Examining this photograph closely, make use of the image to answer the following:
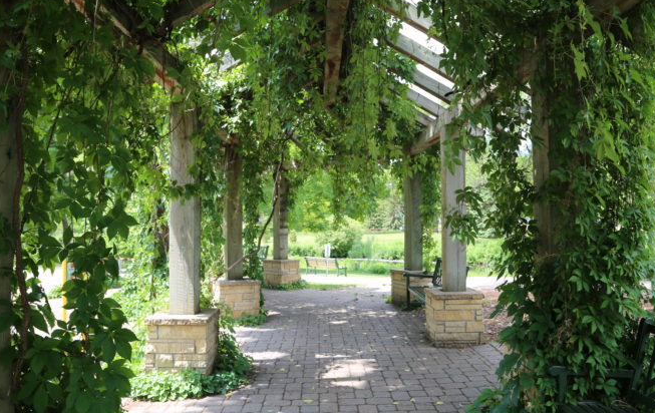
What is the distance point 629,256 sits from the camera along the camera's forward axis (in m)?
3.09

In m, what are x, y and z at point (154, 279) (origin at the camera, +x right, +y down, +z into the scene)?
(-1.93, 0.81, 5.53)

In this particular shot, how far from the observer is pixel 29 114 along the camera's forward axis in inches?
76.5

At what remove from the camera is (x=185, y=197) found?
4.16 metres

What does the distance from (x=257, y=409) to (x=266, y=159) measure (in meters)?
4.30

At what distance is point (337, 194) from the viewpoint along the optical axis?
29.4 feet

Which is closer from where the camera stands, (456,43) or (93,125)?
(93,125)

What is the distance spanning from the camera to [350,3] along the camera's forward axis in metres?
4.11

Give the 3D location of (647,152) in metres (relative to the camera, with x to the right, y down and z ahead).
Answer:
(2.03, -0.34, 3.13)

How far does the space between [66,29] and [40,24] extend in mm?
82

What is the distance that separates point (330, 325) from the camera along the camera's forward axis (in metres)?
8.36

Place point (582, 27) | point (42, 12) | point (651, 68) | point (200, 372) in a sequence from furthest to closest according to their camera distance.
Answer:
point (200, 372), point (651, 68), point (582, 27), point (42, 12)

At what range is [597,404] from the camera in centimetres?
318

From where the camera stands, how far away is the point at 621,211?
3142mm

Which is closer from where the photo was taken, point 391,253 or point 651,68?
point 651,68

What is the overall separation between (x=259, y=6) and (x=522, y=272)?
2.55m

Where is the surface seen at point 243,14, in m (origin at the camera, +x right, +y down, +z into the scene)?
(-0.31, -0.71, 1.81)

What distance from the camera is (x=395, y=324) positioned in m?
8.27

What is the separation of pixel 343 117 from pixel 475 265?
1193cm

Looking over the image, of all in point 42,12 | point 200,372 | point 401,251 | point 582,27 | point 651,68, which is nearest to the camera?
point 42,12

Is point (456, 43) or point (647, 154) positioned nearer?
point (456, 43)

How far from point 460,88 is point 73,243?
81.4 inches

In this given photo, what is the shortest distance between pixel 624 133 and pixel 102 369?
126 inches
